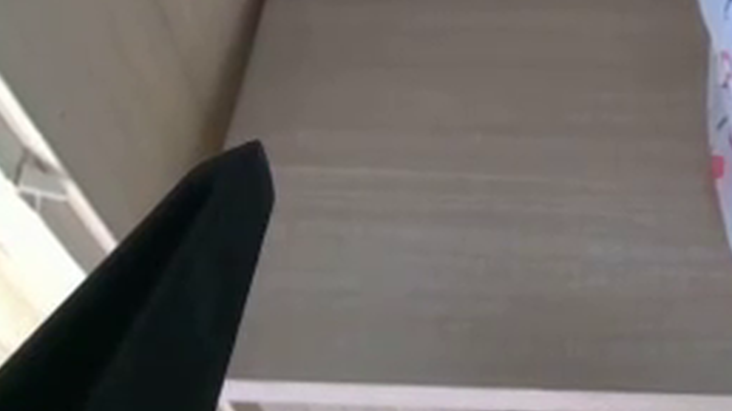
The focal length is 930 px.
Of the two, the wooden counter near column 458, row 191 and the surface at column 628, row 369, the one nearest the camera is the surface at column 628, row 369.
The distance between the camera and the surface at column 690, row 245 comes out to 493 mm.
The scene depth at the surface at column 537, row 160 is 540 mm.
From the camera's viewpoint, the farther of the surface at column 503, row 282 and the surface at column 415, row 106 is the surface at column 415, row 106.
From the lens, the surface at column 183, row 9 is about 552 mm away.
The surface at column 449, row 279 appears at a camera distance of 504 mm.
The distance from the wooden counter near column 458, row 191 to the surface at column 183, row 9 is 183 mm.
